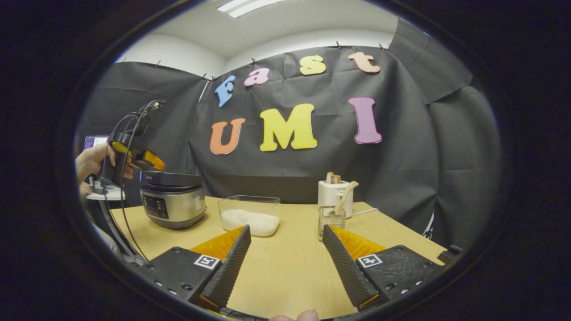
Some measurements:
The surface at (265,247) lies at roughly 362 mm from the camera.
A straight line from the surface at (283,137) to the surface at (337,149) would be 321 mm long.
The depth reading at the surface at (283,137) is 834 mm.
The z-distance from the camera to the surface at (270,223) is 447 mm.
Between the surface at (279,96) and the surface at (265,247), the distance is 957 mm.
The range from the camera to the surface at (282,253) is 329 mm.
